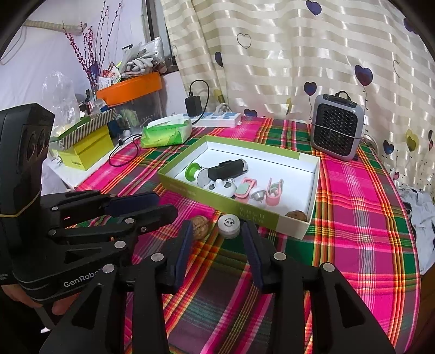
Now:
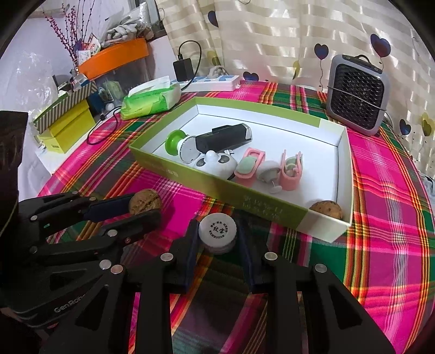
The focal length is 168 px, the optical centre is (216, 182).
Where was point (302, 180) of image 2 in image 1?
[281, 199]
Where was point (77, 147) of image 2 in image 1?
[99, 167]
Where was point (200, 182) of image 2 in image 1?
[211, 200]
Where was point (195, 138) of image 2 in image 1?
[207, 170]
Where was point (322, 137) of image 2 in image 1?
[302, 166]
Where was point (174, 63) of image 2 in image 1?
[185, 99]
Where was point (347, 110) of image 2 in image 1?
[326, 141]
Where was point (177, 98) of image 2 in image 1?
[189, 133]
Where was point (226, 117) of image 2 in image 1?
[229, 152]
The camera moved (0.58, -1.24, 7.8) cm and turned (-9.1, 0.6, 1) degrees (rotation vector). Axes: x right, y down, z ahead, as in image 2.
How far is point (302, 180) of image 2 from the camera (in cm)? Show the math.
In image 1: (281, 199)
Lens distortion: too large to triangulate
Estimated depth ≈ 16.1 cm
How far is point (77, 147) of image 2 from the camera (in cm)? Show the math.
In image 1: (99, 167)
Lens distortion: too large to triangulate
Estimated depth ≈ 31.5 cm
